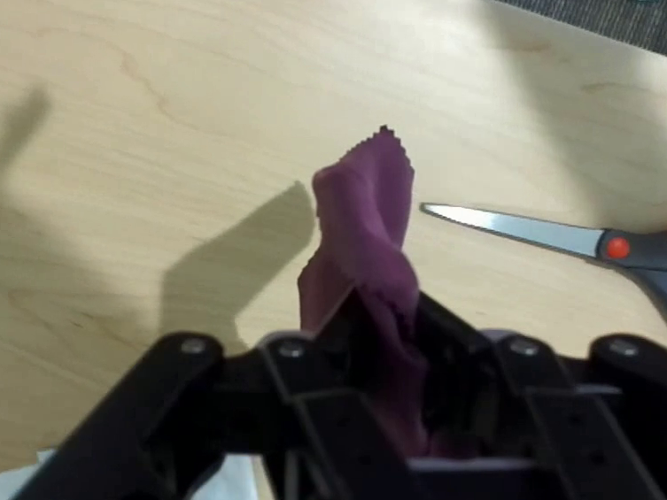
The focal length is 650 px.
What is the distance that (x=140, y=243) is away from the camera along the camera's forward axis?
349 millimetres

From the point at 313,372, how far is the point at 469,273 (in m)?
0.263

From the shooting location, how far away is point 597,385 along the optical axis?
0.412 ft

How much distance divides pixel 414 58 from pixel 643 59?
12.0cm

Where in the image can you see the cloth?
(363, 206)

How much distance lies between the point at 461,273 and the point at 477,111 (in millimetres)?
88

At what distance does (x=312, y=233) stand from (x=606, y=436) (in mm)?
267

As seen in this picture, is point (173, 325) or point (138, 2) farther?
point (173, 325)

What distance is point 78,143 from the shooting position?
33.7 cm

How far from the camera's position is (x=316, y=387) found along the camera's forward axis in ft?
0.366

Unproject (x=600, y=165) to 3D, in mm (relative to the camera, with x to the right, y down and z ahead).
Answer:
(142, -45, 368)

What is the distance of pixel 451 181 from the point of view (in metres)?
0.361

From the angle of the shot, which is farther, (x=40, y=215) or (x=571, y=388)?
(x=40, y=215)

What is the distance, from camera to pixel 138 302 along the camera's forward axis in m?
0.354

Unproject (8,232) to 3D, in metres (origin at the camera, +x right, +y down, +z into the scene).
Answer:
(-0.178, -0.010, 0.340)

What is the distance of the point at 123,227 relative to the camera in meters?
0.347

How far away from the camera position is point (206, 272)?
0.355 metres
